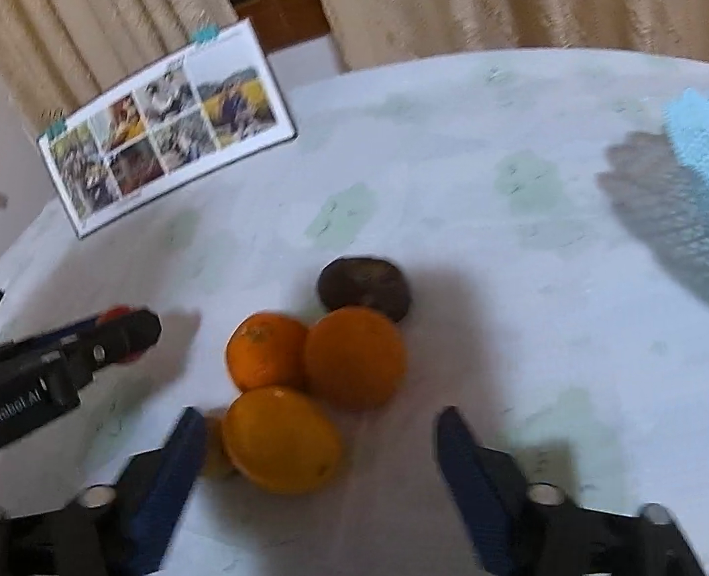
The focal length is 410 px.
<question>For pixel (43,454) and pixel (57,394), whose distance to the camera is larger? Reply in plain English.</question>
<answer>Pixel (43,454) is further.</answer>
<question>What's the 3D distance pixel (43,454) to pixel (214,106)? Reply in plain English.</question>
<answer>35.6 centimetres</answer>
<question>How much distance separates the camera from pixel (484,505)? Reply in plain English.</question>
<answer>It's roughly 7.5 centimetres from the lens.</answer>
